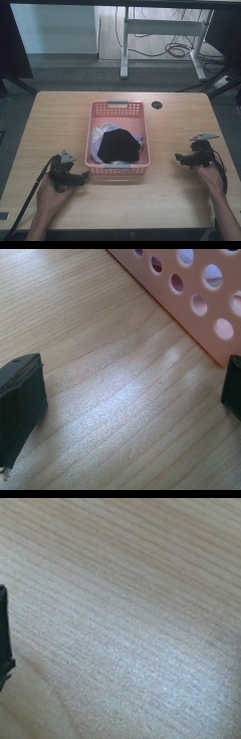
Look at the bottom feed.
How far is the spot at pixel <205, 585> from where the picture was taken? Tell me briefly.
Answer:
Estimated at 12.9 centimetres.
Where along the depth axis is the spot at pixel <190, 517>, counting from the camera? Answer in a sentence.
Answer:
That's 13.8 centimetres.
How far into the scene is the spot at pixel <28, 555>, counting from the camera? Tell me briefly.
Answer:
About 13.2 centimetres.
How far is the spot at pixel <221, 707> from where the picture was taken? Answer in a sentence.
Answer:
The camera is 11.5 centimetres from the spot at pixel <221, 707>.
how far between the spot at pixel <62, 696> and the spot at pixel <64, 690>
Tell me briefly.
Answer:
Approximately 0.2 centimetres.
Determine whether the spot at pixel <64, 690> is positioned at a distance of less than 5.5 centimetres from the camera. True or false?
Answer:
false
